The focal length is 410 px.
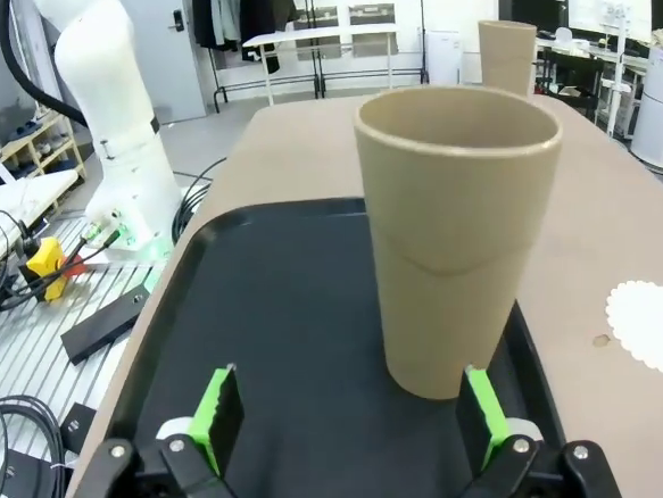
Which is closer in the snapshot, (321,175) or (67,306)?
(321,175)

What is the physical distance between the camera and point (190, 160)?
292.7 cm

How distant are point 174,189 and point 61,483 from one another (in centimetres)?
49.3

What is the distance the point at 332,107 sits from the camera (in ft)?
2.249

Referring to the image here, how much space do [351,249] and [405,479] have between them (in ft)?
0.667

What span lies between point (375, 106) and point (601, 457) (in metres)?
0.159

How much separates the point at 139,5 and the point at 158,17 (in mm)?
251

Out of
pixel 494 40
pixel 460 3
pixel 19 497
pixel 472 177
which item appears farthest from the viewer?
pixel 460 3

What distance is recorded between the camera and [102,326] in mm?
492

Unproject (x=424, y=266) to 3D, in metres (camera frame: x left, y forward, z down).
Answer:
(-0.036, 0.156, 0.007)

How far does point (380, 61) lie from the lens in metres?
3.739

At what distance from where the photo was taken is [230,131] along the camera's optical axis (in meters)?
3.308

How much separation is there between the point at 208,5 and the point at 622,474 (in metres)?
3.972

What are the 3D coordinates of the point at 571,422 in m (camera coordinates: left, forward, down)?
(-0.143, 0.196, 0.101)

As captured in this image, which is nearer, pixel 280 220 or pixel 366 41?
pixel 280 220

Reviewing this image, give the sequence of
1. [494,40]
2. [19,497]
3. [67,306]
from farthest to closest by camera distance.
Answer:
1. [67,306]
2. [494,40]
3. [19,497]

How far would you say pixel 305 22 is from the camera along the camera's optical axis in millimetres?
3462

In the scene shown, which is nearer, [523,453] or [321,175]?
[523,453]

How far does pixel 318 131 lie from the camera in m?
0.598

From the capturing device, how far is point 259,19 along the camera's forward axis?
3235mm

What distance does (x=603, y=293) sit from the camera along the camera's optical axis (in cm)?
27.4

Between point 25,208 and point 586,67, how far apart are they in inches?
113.75

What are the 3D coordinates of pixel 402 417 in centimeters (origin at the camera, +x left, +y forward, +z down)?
(-4.0, 21.6, 9.6)
